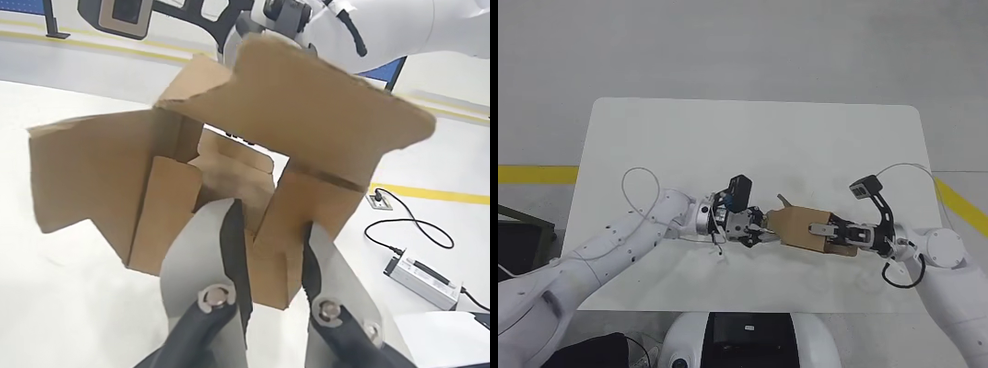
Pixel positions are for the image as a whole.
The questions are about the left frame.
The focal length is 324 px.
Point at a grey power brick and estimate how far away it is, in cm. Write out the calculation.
Pixel: (421, 274)
Edge pixels: (391, 260), (456, 303)
Size in pixels = sqrt((456 - 391)**2 + (303 - 260)**2) = 78 px
True size ~ 27.5 cm
Depth = focal length * true size / size in pixels = 324 * 27.5 / 78 = 114.2 cm
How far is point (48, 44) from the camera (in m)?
2.219
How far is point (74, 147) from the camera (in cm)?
9.6
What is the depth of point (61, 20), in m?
2.292
